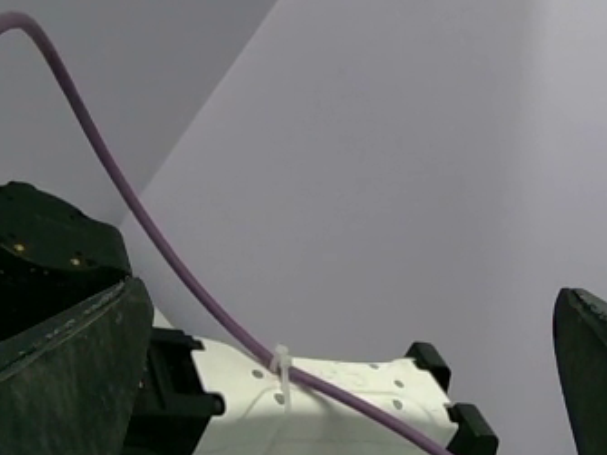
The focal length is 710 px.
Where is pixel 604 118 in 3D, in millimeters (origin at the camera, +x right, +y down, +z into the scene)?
(393, -142, 888)

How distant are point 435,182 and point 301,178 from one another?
0.711ft

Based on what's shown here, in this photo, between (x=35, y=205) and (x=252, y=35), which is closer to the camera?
(x=35, y=205)

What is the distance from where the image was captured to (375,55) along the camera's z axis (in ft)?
3.447

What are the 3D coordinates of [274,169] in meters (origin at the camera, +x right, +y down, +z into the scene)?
(-0.043, -0.091, 1.123)

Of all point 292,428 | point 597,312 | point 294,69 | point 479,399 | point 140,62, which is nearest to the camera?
point 597,312

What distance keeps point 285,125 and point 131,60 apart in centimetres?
24.6

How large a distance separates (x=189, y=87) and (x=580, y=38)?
59.5cm

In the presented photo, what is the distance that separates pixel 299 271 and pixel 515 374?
0.355 m

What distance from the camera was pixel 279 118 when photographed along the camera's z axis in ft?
3.688

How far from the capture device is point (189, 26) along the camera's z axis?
3.432 ft

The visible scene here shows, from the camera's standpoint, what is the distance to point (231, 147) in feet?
3.821

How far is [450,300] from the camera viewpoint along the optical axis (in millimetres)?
972

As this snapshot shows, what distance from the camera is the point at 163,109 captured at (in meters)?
1.134

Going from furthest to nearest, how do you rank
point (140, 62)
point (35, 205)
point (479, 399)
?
point (140, 62)
point (479, 399)
point (35, 205)

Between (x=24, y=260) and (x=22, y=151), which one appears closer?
(x=24, y=260)

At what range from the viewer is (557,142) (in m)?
0.915

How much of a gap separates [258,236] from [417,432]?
731 millimetres

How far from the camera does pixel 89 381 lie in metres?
0.124

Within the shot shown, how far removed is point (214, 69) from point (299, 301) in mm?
393

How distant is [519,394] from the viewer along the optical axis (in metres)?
0.918

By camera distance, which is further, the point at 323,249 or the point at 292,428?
the point at 323,249

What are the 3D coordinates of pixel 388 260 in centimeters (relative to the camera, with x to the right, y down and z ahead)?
(12.4, 4.7, 101.9)
